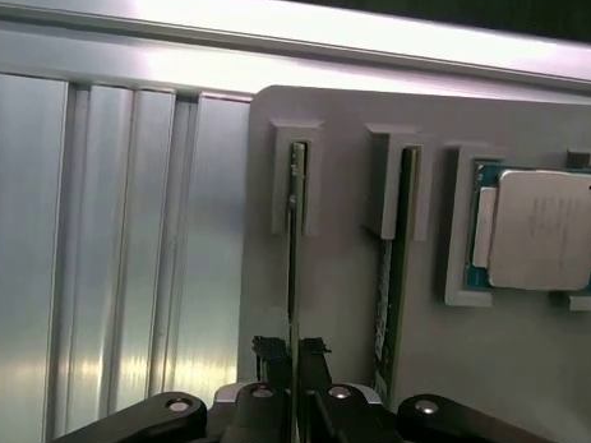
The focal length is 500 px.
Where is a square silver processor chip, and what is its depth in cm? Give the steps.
Location: (546, 212)
Endpoints: (540, 290), (550, 171)
Size in the image = √((550 − 540)² + (290 − 171)²) = 119 px
True size ≈ 4.3 cm
Depth = focal length × true size / size in the image = 500 × 4.3 / 119 = 18.1 cm
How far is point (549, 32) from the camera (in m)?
1.026
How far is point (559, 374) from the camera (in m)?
0.197
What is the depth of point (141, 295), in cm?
19.4
